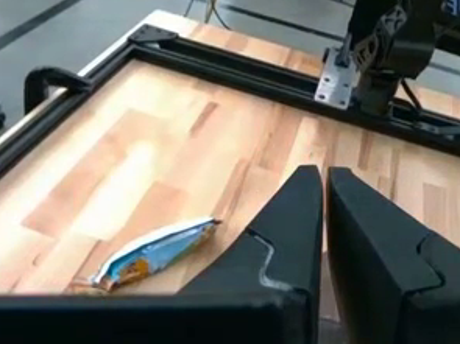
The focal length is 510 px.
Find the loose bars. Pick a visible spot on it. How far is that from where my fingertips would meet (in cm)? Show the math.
Where the fingertips would meet: at (324, 188), depth: about 11.0 cm
Loose bars: at (156, 251), depth: about 45.3 cm
Forward = object depth - fingertip depth = 45.3 - 11.0 = 34.3 cm
Right of the fingertips: about -11.9 cm
Down from the fingertips: about 11.7 cm
Distance = sqrt(forward^2 + right^2 + down^2) = sqrt(34.3^2 + (-11.9)^2 + 11.7^2) = 38.1 cm
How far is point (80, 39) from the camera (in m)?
2.342
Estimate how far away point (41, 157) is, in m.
0.549
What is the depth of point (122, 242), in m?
0.483
